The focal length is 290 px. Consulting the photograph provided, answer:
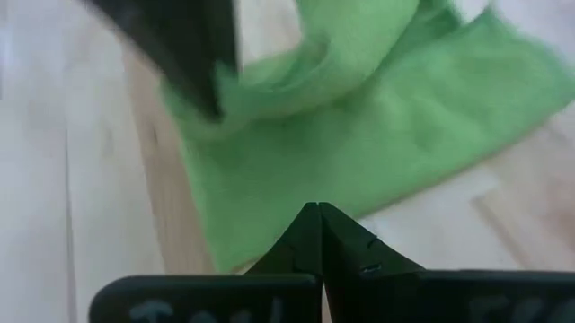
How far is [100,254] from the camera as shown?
0.149m

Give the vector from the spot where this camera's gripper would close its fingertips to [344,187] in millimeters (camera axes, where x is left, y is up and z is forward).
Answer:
(-19, 6, 42)

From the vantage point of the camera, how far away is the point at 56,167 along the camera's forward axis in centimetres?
17.4

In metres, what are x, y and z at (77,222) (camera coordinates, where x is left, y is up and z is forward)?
(0.115, -0.032, 0.158)

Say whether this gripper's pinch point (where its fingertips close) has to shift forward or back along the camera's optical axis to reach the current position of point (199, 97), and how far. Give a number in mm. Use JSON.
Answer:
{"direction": "back", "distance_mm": 20}

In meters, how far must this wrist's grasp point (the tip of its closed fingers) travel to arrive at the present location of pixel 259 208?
0.049

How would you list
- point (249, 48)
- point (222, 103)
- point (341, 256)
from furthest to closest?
point (249, 48) > point (222, 103) > point (341, 256)

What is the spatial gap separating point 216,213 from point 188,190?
0.023 meters

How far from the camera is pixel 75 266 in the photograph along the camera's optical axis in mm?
147

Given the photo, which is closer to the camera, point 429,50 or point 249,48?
point 429,50

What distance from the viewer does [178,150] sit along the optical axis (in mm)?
174

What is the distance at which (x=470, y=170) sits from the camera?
156mm

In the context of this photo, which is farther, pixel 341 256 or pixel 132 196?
pixel 132 196

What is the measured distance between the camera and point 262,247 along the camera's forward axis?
0.468 feet

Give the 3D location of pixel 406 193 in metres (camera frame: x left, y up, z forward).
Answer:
(-0.062, -0.016, 0.151)

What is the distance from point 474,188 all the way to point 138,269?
0.176 meters

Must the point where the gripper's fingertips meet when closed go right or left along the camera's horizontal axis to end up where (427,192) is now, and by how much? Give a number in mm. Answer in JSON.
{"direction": "right", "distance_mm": 62}

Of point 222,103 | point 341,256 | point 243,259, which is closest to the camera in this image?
point 341,256

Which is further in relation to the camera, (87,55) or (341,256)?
(87,55)

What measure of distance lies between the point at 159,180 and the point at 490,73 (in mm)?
202

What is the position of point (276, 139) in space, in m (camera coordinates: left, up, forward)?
(0.007, 0.013, 0.164)

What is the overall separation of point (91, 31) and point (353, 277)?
26.9 cm

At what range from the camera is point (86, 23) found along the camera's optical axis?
0.764 ft

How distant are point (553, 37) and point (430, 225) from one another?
165 mm

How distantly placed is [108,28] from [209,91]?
0.660 ft

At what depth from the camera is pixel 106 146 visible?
0.586 feet

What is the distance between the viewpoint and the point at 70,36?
0.227m
